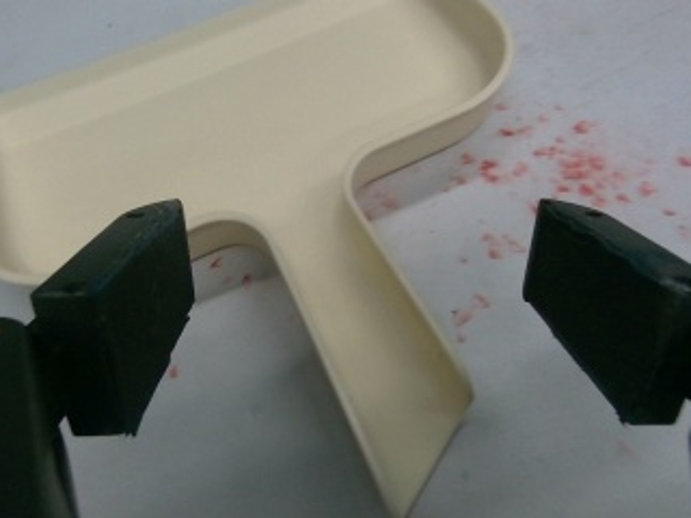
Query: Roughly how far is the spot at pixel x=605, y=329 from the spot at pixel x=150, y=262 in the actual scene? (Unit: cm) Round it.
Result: 8
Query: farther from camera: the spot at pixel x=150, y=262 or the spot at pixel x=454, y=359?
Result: spot at pixel x=454, y=359
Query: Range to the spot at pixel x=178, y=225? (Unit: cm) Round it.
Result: 10
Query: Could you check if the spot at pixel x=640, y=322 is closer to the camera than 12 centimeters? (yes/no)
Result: yes
